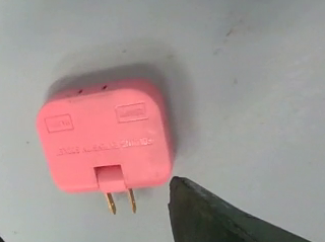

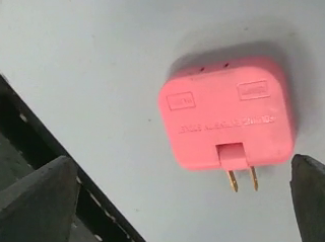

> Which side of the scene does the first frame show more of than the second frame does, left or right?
right
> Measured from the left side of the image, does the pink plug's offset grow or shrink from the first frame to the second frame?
grow
